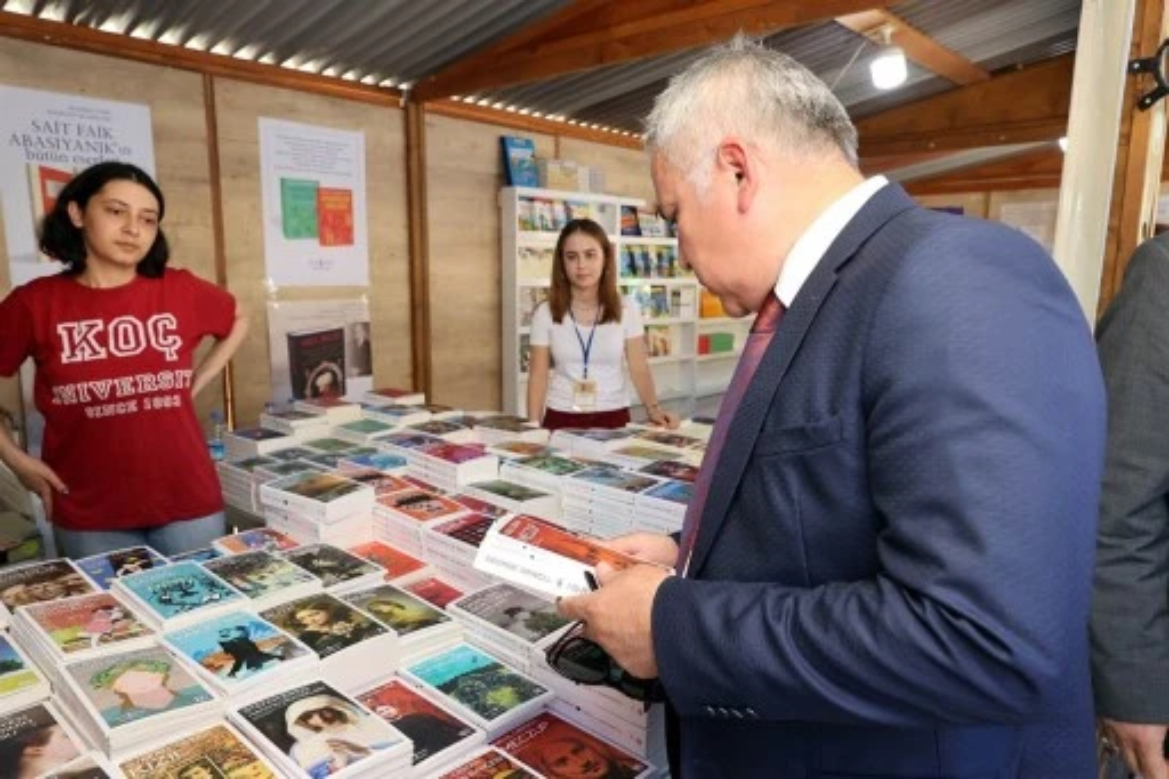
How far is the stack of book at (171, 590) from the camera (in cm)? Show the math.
Opposite edges: (111, 587), (248, 601)
Actual span ≈ 26.3 cm
Span in the image = √((248 − 111)² + (601 − 587)²) = 138 px
Focal length ≈ 740 px
Distance = focal length × actual span / span in the image = 740 × 26.3 / 138 = 141.0 cm
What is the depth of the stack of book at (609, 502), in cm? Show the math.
Opposite edges: (562, 482), (658, 482)
Actual span ≈ 26.7 cm
Span in the image = 658 − 562 = 96 px
Distance = focal length × actual span / span in the image = 740 × 26.7 / 96 = 205.8 cm
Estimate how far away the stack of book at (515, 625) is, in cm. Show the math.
Opposite edges: (448, 607), (542, 662)
Actual span ≈ 20.8 cm
Span in the image = √((542 − 448)² + (662 − 607)²) = 109 px
Distance = focal length × actual span / span in the image = 740 × 20.8 / 109 = 141.2 cm
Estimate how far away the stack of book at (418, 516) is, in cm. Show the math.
Opposite edges: (374, 534), (466, 508)
Actual span ≈ 23.8 cm
Span in the image = √((466 − 374)² + (534 − 508)²) = 96 px
Distance = focal length × actual span / span in the image = 740 × 23.8 / 96 = 183.5 cm
